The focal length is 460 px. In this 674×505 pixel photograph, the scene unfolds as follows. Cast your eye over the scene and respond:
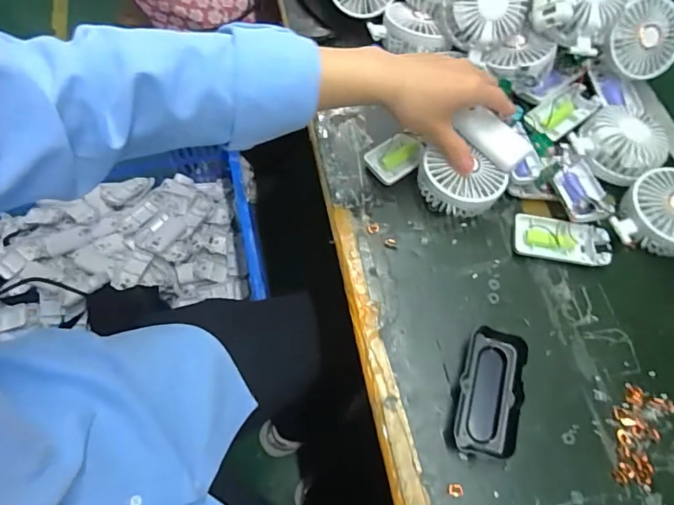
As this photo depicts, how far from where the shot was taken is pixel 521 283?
1.477ft

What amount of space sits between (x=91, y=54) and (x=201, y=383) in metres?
0.343

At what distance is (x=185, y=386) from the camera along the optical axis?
492 millimetres

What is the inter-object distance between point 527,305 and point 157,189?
83.1 cm

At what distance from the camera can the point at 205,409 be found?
0.494 metres

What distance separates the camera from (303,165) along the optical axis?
4.025 feet

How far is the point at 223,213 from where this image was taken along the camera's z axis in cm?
101.6

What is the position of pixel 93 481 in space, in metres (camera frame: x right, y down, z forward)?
(-0.214, 0.201, 0.402)

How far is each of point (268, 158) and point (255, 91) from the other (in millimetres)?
921

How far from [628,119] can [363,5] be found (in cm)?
32.4

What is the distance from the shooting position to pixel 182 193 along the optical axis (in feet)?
3.330

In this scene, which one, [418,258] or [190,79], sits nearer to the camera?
[190,79]

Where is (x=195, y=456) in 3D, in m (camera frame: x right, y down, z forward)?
(-0.144, 0.207, 0.463)

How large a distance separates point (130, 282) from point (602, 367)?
2.611ft

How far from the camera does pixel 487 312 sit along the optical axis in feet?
1.436

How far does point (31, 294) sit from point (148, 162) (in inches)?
13.91

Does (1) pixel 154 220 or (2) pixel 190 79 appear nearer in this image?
(2) pixel 190 79

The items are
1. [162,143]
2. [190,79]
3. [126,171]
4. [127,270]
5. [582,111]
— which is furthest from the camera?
[126,171]

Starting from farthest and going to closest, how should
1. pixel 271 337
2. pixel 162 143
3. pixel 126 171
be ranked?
pixel 126 171 > pixel 271 337 > pixel 162 143

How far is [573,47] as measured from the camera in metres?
0.486

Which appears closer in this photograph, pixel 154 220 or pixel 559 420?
pixel 559 420

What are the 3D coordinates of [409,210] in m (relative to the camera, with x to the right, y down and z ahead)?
(0.076, -0.044, 0.483)

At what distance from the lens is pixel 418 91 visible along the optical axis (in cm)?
39.7
